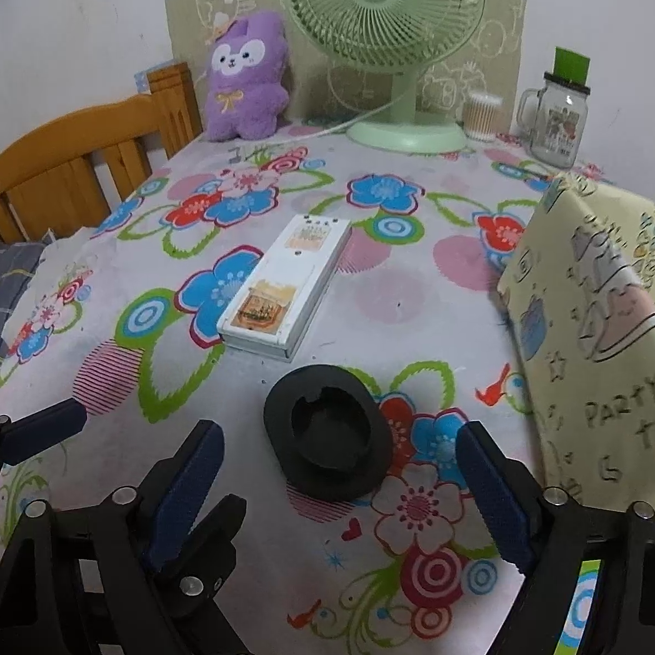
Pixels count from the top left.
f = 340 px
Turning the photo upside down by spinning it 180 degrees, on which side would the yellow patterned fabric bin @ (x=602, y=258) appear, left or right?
left
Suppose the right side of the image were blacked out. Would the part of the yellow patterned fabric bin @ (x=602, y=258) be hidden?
yes
